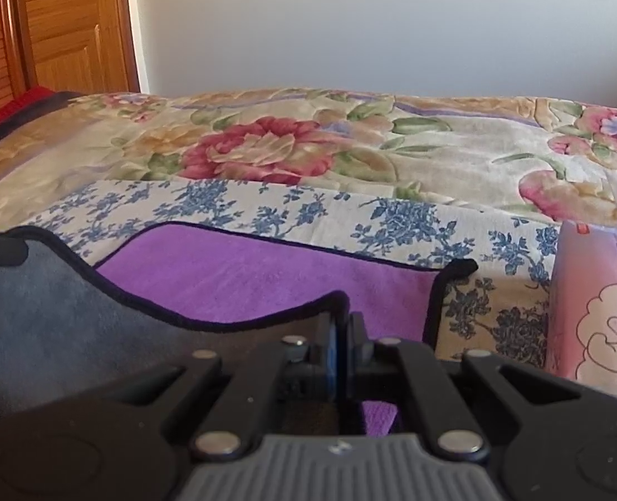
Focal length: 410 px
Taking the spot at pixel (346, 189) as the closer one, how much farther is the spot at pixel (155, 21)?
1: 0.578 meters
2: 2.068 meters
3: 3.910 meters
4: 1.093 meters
4: 1.093 meters
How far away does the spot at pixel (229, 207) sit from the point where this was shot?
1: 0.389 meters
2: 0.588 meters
1: 0.389 meters
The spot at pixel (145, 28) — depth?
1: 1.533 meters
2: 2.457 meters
1: 1.533 meters
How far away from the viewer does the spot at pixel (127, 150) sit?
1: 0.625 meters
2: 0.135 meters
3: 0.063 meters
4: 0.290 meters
1: 0.625 meters
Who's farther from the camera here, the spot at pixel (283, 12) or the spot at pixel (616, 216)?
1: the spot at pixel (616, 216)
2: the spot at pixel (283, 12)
2: the spot at pixel (283, 12)
